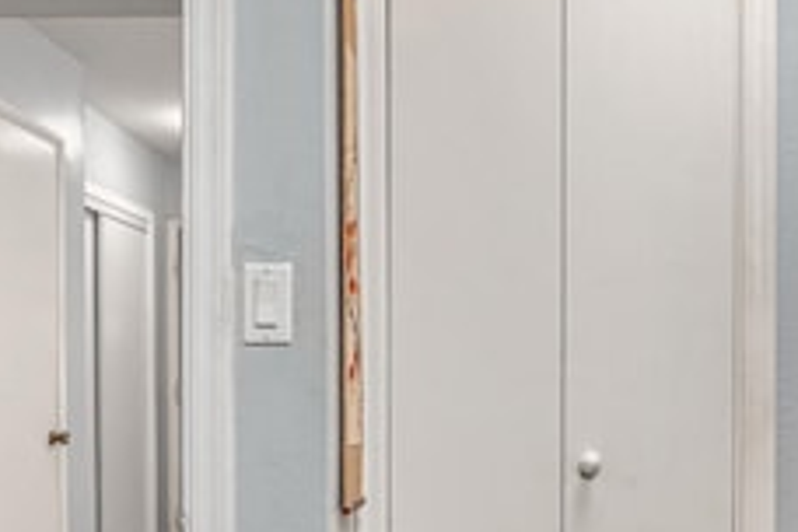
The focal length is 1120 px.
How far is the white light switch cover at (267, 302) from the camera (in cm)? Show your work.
Endpoints: (268, 260), (267, 345)
True span ≈ 12.0 cm
Span in the image = √((268 - 267)² + (345 - 260)²) = 85 px
Depth = focal length · true span / span in the image = 1120 · 12.0 / 85 = 158.1 cm
